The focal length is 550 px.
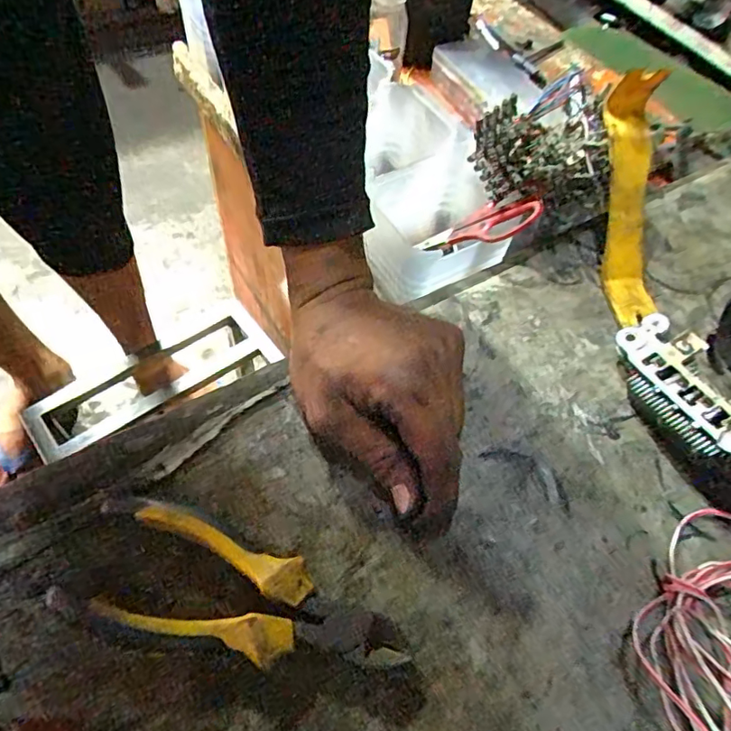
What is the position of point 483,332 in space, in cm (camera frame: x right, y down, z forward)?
(7.8, -2.2, 36.6)

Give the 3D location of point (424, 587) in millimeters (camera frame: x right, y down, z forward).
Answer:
(29, 108, 269)

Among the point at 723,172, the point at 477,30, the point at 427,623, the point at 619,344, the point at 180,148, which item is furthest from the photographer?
the point at 180,148

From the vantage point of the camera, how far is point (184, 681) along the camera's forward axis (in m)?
0.240

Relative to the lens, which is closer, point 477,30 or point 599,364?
point 599,364

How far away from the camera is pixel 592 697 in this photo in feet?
0.823

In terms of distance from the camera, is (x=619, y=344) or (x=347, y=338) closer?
(x=347, y=338)

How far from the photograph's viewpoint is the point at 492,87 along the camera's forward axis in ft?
1.955

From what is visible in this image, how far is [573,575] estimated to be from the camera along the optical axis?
28.1 cm

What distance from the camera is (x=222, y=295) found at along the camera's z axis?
1.089 m

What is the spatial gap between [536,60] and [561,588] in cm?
64.5

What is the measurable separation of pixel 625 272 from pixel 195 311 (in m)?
0.840

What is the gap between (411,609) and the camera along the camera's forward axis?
0.264 meters

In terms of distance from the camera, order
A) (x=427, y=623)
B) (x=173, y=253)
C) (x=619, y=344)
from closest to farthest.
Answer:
(x=427, y=623) → (x=619, y=344) → (x=173, y=253)

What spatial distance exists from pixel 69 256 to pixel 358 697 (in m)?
0.655

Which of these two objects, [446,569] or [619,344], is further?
[619,344]

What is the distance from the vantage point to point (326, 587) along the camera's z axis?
0.266 metres

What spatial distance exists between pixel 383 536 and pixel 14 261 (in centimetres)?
105.6

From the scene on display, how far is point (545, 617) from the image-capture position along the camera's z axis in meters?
0.268

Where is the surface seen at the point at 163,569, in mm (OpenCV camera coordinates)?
(-97, 99, 267)

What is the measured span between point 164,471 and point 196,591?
0.064 metres

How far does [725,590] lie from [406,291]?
0.858ft

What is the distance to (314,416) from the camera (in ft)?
0.943
